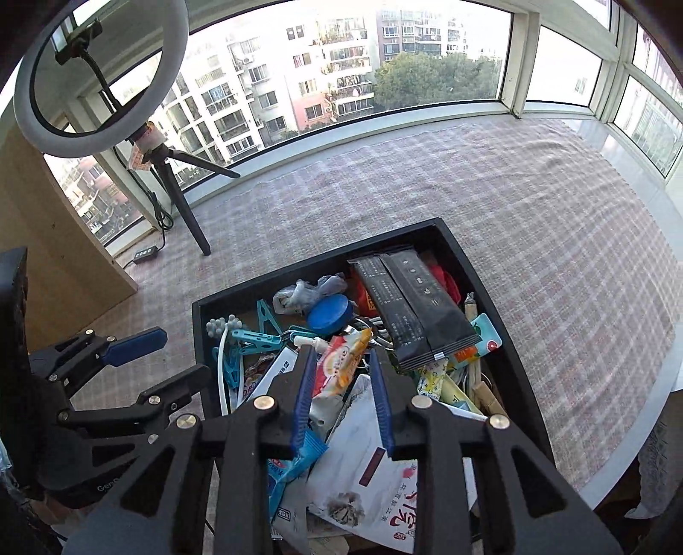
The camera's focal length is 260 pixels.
What's the distance to pixel x=425, y=181 from the camera position, in cm? Reply in plain English.

The camera sees pixel x=425, y=181 at a depth of 42.3 cm.

Tell me if pixel x=428, y=170 is beyond 100 cm from the camera. True or false?

false

Estimate how far from the lens pixel x=159, y=377 is. Measure in cm. Reply in plain English.

The distance between the lens and pixel x=159, y=377 is 28.6 cm.

Based on this photo, what's the distance between pixel x=428, y=170 and pixel x=159, y=377, in cm? Reply in plain English.

In the real scene, pixel x=428, y=170 and pixel x=159, y=377 are separated by 56.4 cm, point to point.

